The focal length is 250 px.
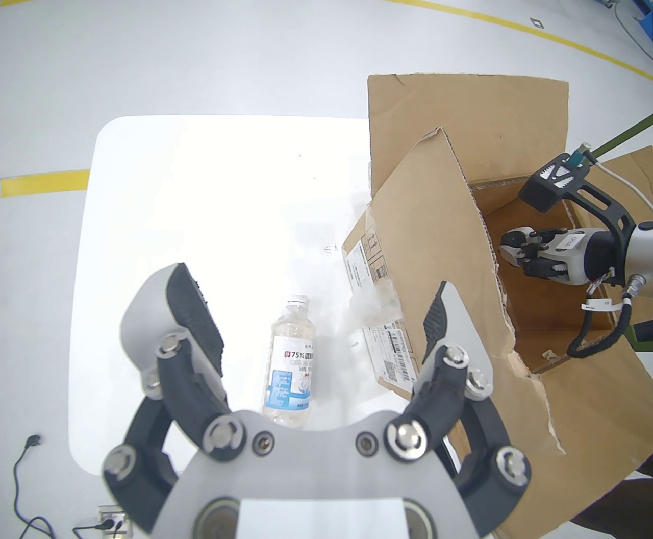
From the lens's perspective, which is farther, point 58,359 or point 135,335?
point 58,359

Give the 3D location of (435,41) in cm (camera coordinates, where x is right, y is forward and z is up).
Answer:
(32.8, 62.3, 64.0)

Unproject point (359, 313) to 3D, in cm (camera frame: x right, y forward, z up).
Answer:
(6.8, 38.2, -6.4)

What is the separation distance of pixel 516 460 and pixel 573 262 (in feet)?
0.973

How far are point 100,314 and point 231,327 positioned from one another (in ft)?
0.653

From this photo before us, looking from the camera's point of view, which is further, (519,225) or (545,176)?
(519,225)

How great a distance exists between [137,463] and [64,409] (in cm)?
43.7

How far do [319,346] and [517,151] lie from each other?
0.386 m

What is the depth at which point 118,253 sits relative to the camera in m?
0.376

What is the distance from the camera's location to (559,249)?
266 millimetres

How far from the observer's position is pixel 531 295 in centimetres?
38.5

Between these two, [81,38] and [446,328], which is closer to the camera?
[446,328]

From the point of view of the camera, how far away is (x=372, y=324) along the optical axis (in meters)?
0.335

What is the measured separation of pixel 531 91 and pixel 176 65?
0.643 meters

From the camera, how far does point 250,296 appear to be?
38.9 centimetres

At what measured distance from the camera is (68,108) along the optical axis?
16.83 inches

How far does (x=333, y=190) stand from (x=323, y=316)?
0.773ft

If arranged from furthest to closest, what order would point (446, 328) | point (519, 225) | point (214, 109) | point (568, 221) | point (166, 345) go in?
point (214, 109) → point (519, 225) → point (568, 221) → point (446, 328) → point (166, 345)

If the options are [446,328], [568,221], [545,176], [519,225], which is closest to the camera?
[446,328]

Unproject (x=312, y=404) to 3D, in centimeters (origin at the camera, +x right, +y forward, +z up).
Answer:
(-0.6, 36.1, -19.8)

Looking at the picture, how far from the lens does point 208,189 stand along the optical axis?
0.422 metres

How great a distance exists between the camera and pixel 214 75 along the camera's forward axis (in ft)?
1.612

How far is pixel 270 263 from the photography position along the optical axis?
1.332ft
